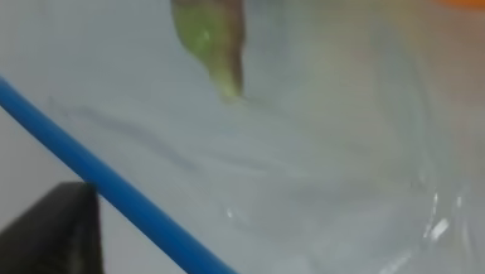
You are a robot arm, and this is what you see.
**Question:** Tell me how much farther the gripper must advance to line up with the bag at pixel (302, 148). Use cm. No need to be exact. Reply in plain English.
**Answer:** Depth-wise, along the approach, the bag at pixel (302, 148) lies in front of the fingers by 19 centimeters.

